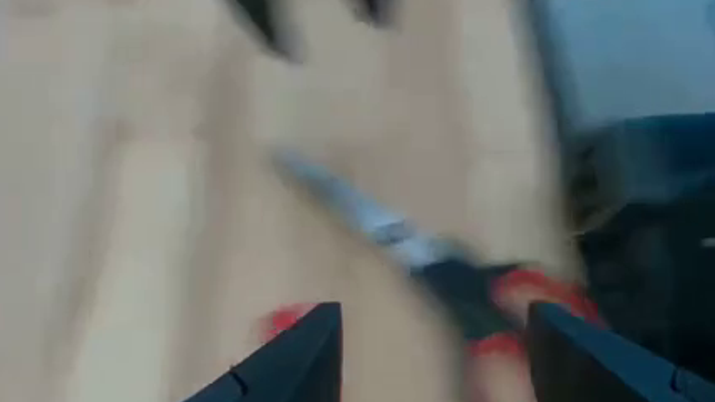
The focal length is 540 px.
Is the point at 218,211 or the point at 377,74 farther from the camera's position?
the point at 377,74

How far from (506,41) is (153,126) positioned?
212 millimetres

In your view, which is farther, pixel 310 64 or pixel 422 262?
pixel 310 64

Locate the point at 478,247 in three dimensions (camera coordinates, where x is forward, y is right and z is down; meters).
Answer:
(0.261, 0.059, 0.023)

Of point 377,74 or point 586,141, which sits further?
point 377,74

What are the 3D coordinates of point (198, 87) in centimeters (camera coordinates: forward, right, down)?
(29.6, -8.4, -5.9)

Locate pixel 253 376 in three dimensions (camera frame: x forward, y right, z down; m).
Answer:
(0.073, -0.014, 0.024)

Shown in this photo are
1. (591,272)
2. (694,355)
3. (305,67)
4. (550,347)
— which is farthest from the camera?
(305,67)

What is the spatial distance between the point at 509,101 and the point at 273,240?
0.519 ft

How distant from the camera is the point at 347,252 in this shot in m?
0.254

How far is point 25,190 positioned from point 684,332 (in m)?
0.301

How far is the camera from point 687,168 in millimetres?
230

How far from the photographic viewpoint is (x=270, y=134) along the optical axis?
0.285 meters

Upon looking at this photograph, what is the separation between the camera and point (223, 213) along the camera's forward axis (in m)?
0.259

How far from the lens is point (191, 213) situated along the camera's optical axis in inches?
10.14

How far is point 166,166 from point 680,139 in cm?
24.2

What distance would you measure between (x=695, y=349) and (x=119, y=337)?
0.246 m

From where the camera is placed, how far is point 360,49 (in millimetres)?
322

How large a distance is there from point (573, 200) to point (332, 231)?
0.389 feet

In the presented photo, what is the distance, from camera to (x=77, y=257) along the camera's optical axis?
0.242 meters

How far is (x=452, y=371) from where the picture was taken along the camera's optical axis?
0.751 feet

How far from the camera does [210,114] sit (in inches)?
11.33

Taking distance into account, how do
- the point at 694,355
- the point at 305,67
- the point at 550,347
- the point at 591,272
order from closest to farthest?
the point at 550,347, the point at 694,355, the point at 591,272, the point at 305,67
